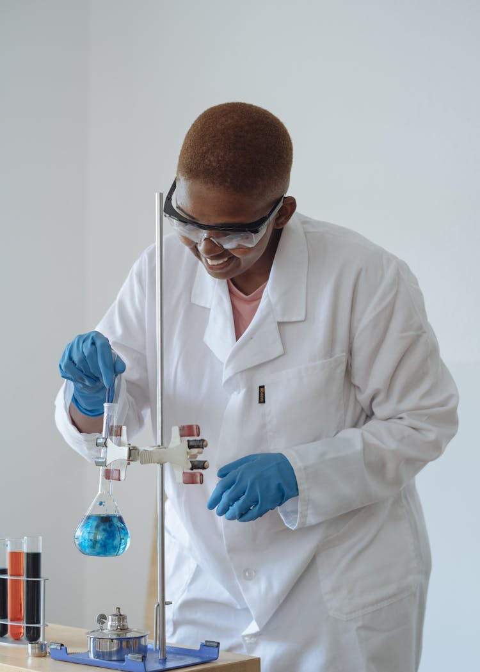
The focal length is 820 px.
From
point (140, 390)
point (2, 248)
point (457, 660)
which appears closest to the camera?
point (140, 390)

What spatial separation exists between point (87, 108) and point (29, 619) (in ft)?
8.86

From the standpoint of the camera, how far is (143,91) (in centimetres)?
351

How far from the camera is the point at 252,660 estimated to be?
1220 millimetres

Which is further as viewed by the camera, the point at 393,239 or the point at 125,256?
the point at 125,256

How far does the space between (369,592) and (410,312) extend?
0.52m

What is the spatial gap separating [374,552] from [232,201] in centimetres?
69

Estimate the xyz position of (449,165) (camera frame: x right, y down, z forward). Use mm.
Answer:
(654, -532, 2562)

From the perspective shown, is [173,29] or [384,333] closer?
[384,333]

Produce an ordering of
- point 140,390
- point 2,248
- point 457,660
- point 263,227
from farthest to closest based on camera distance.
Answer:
1. point 2,248
2. point 457,660
3. point 140,390
4. point 263,227

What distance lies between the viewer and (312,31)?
117 inches

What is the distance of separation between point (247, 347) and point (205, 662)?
0.61 m

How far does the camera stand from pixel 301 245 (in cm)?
167

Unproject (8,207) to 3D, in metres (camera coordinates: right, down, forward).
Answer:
(-0.91, -0.50, 3.22)

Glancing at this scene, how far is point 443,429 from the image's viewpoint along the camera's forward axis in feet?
5.14

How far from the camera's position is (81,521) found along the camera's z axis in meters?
1.32

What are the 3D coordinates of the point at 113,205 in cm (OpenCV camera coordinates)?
(-54, -56, 353)

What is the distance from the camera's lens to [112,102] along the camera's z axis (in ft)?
11.8

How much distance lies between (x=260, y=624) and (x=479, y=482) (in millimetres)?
1153

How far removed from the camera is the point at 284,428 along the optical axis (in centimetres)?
155

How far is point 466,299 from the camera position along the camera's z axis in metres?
2.52

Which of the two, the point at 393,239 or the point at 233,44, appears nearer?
the point at 393,239

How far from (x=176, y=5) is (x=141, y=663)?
297 cm
